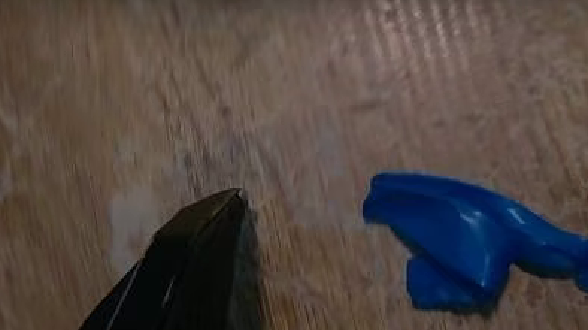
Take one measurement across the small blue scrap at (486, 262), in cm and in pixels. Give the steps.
Real size ≈ 2.2 cm
Endpoints: (486, 190), (486, 309)
Size in the image = 309 − 190 = 119 px
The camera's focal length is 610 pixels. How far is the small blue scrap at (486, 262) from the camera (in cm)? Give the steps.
Distance = focal length × real size ÷ size in the image = 610 × 2.2 ÷ 119 = 11.3 cm
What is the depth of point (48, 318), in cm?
11.7
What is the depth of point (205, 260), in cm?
8.7
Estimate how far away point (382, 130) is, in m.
0.118
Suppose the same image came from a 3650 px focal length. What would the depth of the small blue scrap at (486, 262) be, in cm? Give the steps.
Distance = focal length × real size ÷ size in the image = 3650 × 2.2 ÷ 119 = 67.5 cm
